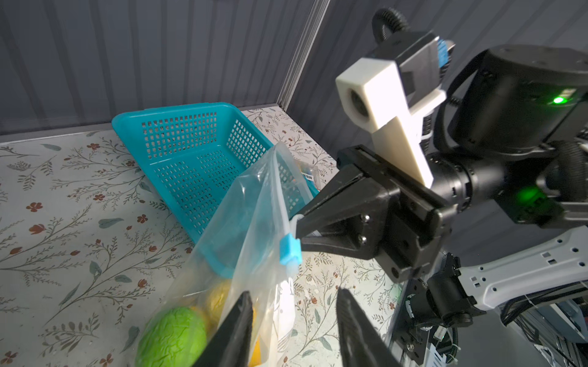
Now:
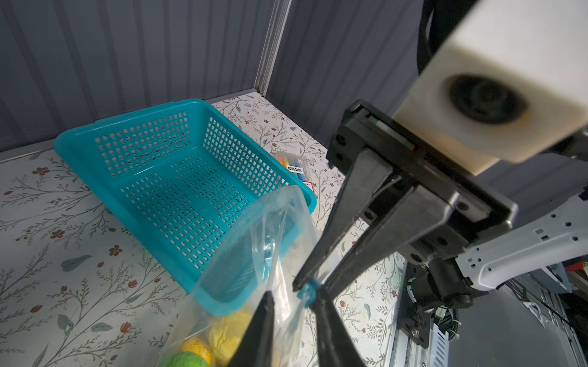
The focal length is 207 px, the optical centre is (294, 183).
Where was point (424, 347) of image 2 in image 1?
[419, 363]
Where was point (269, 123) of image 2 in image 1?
[287, 134]
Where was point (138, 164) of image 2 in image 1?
[171, 151]
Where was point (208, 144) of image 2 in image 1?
[231, 143]
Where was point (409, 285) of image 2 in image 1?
[408, 301]
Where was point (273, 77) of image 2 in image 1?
[295, 95]
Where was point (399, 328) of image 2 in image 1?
[393, 340]
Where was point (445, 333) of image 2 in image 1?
[442, 355]
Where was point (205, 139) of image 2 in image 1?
[229, 138]
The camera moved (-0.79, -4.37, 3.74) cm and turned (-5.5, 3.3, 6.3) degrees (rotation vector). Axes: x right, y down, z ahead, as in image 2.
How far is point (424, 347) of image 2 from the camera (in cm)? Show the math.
Same point in image 1: (419, 363)
Lens distortion: small, but non-square pixels can throw off triangulation
Depth by eye ≈ 42.1 cm
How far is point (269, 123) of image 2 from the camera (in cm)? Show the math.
Same point in image 1: (287, 134)
Lens distortion: small
With the camera's turn undone = (287, 134) rotated by (5.5, -3.3, -6.3) degrees = (268, 114)
Shift in y = 114 − 123 = -9 px, too small to triangulate
Depth by eye ≈ 69.4 cm
